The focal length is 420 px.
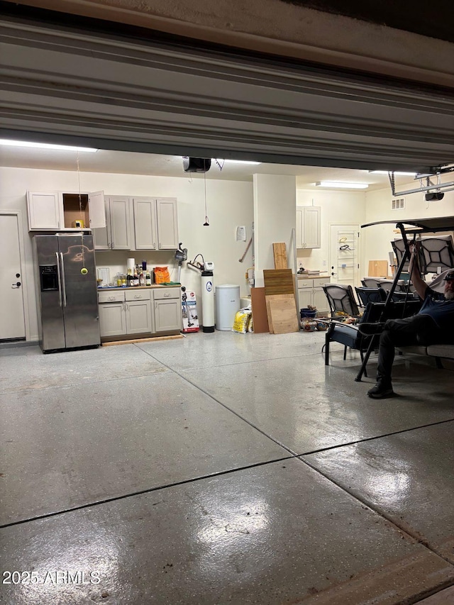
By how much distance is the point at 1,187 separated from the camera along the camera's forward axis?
7.20 m

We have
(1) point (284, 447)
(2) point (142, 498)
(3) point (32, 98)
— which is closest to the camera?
(3) point (32, 98)

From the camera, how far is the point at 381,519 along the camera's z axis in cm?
229

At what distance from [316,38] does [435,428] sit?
3.08m

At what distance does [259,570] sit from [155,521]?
672 mm

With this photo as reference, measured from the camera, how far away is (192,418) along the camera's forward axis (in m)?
3.83

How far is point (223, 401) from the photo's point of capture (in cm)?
428

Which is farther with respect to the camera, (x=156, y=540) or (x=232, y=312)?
(x=232, y=312)

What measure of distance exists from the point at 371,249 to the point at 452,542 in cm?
937

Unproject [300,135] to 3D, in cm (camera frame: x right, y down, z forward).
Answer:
(51, -116, 290)

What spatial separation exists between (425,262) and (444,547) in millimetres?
3556

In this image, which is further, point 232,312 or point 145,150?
point 232,312

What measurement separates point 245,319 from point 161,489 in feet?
18.6

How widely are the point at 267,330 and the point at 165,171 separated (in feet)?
11.8

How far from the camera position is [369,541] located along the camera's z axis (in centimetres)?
211

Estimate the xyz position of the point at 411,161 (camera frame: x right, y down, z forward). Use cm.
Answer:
(171, -131, 387)

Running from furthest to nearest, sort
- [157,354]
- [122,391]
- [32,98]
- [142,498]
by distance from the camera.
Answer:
[157,354] → [122,391] → [142,498] → [32,98]

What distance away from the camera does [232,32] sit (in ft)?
5.31

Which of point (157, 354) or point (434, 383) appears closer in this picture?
point (434, 383)

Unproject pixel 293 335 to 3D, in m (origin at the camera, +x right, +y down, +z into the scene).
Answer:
(1.23, 0.62, 7.77)

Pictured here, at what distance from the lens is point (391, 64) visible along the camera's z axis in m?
1.94

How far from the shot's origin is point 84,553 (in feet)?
6.80

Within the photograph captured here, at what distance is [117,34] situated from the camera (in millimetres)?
1680
